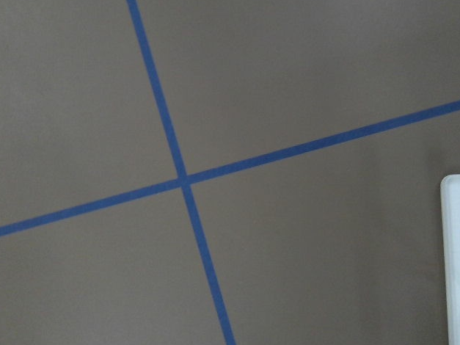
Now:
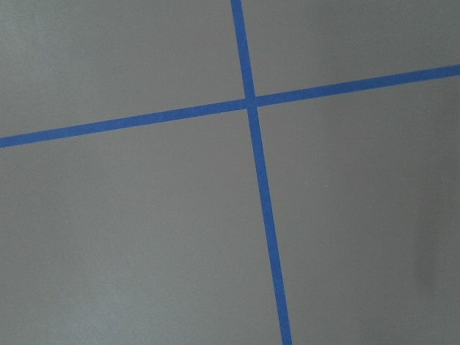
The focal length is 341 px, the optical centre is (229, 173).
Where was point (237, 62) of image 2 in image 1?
[166, 146]
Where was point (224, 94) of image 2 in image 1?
[158, 176]
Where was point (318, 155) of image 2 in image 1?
[252, 222]
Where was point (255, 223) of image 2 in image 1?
[202, 293]
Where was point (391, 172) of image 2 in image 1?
[322, 229]
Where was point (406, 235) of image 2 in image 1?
[345, 288]
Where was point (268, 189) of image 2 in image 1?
[210, 259]
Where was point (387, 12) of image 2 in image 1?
[297, 85]
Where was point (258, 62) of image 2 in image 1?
[186, 143]
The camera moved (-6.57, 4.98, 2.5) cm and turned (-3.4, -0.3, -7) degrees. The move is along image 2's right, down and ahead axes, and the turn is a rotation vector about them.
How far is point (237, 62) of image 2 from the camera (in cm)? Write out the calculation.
In image 1: (166, 146)
Lens distortion: small
Corrected for the turn = (166, 146) rotated by (3.4, 0.3, 7) degrees = (172, 118)
Parallax in x = 172 - 237 = -65 px
Pixels from centre = 172 - 229 = -57 px
Depth = (focal length × move right - pixels from centre × move ahead) / parallax = (341 × (-6.57) - (-57) × 2.5) / (-65) = (-2240.37 - (-142.5)) / (-65) = -2097.87 / (-65) = 32.3 cm
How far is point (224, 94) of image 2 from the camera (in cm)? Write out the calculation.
In image 1: (158, 176)
Lens distortion: small
Corrected for the turn = (158, 176) rotated by (3.4, 0.3, 7) degrees = (161, 147)
Parallax in x = 161 - 224 = -63 px
Pixels from centre = 161 - 229 = -68 px
Depth = (focal length × move right - pixels from centre × move ahead) / parallax = (341 × (-6.57) - (-68) × 2.5) / (-63) = (-2240.37 - (-170)) / (-63) = -2070.37 / (-63) = 32.9 cm
